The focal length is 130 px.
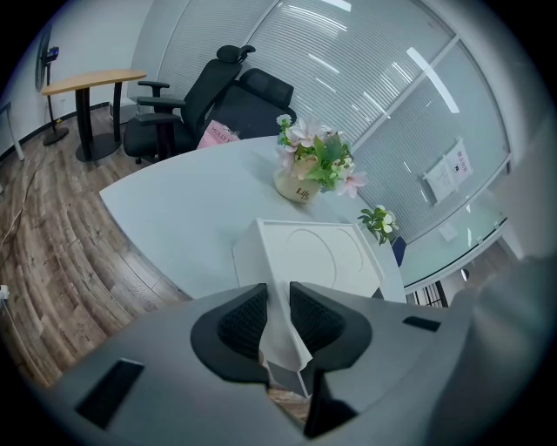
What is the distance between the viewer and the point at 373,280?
198 millimetres

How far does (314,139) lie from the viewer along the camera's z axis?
198 mm

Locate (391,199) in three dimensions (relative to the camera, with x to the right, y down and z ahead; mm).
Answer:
(901, -172, 852)

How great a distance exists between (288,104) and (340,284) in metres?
0.950

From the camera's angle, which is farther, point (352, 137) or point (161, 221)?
point (352, 137)

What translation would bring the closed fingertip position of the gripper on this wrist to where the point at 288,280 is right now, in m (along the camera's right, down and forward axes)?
(0.001, 0.001, 0.004)

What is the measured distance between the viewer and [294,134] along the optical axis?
218 mm

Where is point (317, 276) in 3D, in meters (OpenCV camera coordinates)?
(0.044, 0.062, 0.137)

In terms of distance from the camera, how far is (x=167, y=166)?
18.6 centimetres

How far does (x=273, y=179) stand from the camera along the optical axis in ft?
1.142

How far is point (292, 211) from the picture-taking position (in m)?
0.309

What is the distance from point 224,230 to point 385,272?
0.606 meters

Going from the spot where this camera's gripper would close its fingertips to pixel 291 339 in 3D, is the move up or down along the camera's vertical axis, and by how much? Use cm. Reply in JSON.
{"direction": "down", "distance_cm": 5.2}

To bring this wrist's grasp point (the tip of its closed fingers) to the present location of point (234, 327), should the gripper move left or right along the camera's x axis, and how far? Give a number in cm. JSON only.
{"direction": "left", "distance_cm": 3.4}

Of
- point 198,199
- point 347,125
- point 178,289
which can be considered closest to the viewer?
point 178,289

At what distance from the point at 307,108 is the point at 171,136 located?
84.5 cm

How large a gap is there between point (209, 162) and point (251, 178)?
10.2cm

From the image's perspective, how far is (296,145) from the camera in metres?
0.232

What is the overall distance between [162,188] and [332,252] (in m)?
0.273

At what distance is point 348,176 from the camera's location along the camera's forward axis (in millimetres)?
233

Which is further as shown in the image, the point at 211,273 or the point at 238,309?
the point at 211,273

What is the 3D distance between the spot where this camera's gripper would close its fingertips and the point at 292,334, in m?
0.049

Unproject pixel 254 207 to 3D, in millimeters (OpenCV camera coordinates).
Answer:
(-45, -26, 247)

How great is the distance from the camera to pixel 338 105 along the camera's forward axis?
633 millimetres

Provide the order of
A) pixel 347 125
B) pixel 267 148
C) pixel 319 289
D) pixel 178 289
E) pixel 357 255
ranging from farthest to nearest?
pixel 347 125 → pixel 267 148 → pixel 357 255 → pixel 178 289 → pixel 319 289

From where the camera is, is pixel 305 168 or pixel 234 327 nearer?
pixel 234 327

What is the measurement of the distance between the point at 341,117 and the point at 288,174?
79.5 cm
